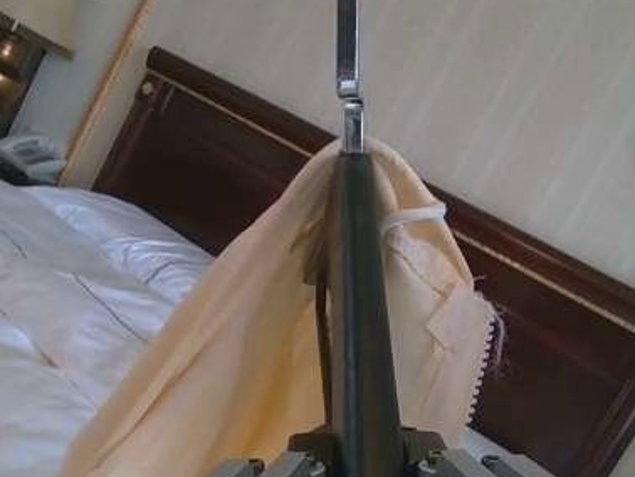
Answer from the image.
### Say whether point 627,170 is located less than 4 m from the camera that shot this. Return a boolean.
True

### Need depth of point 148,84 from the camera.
2.36 m

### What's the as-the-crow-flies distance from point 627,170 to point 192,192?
1.33 m

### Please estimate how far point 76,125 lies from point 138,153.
0.39 m

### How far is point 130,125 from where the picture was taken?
2.38 m

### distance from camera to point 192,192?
2.25 m

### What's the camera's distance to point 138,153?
2.36 m

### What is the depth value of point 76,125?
2.58 m

